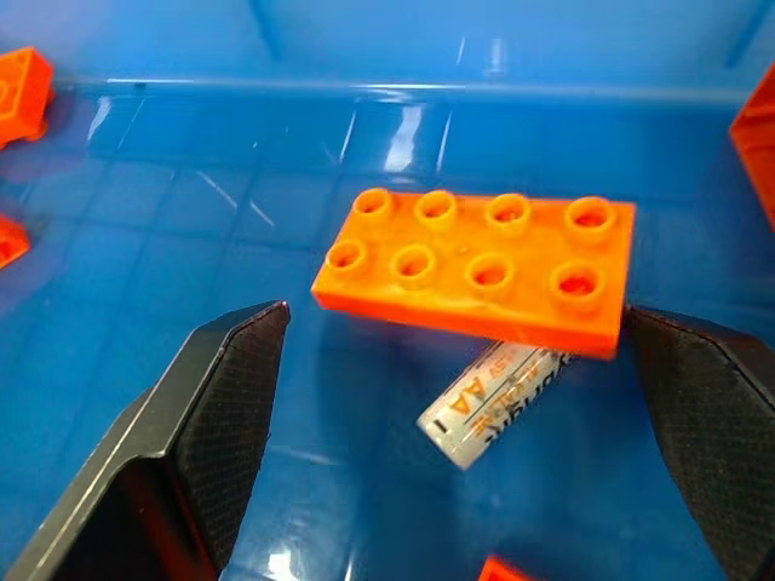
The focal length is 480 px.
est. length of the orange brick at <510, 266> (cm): 5.8
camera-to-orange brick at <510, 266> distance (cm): 8.8
